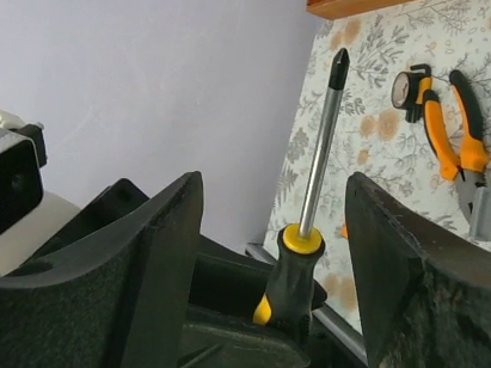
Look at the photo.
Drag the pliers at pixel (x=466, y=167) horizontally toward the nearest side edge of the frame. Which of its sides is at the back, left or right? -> left
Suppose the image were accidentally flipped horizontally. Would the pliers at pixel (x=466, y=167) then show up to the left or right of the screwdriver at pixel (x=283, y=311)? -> left
